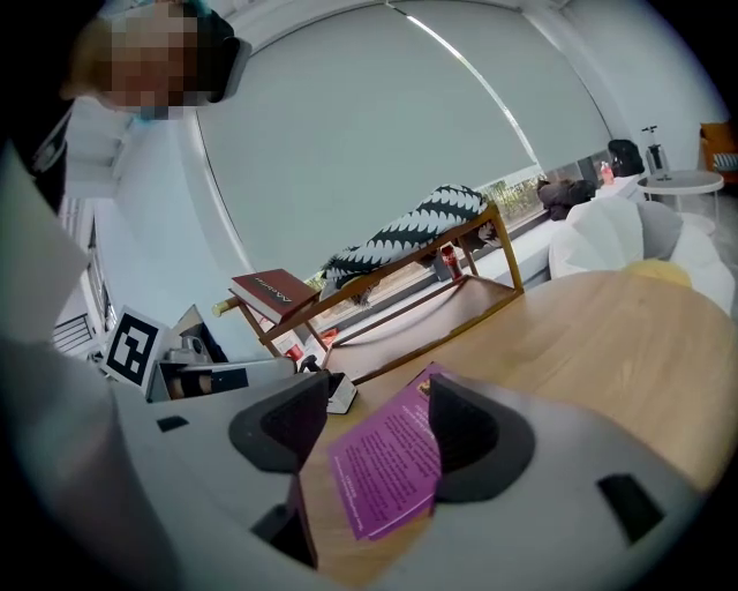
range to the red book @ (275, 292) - 44 cm.
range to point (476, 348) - 31 cm.
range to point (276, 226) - 80 cm.
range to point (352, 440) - 22 cm.
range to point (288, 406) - 6 cm.
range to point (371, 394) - 34 cm.
